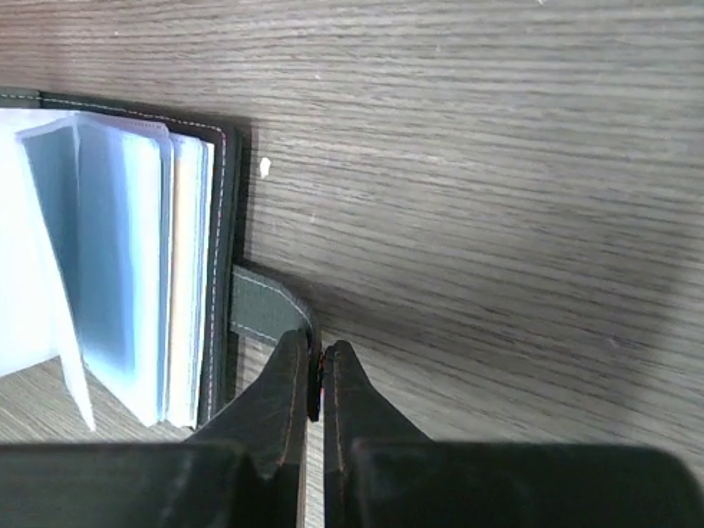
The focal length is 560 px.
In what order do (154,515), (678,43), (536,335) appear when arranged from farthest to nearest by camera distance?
(536,335) → (678,43) → (154,515)

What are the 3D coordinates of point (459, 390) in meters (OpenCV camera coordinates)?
(0.026, 0.031, 0.138)

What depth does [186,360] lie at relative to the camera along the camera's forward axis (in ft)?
0.56

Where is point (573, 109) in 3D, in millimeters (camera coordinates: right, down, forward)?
(43, -30, 113)

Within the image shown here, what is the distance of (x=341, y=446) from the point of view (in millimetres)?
77

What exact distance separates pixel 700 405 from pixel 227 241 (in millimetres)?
119

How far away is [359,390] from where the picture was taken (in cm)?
10.3

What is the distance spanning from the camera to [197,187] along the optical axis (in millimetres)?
152

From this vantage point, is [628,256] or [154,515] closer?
[154,515]

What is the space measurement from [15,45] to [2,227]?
0.308ft

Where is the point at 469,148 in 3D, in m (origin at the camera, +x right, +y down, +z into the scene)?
(0.026, -0.025, 0.126)

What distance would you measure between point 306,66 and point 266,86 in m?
0.01

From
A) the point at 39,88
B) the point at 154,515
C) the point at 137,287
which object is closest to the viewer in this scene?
the point at 154,515

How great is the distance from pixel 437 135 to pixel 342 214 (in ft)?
0.11

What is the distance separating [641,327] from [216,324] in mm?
111

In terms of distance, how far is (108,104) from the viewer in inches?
7.68

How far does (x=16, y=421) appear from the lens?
295 mm

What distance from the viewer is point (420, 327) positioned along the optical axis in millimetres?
141

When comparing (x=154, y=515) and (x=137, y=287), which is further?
(x=137, y=287)

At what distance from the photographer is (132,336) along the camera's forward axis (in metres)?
0.18

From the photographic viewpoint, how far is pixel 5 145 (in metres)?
0.17

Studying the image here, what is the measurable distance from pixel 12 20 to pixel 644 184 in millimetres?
236
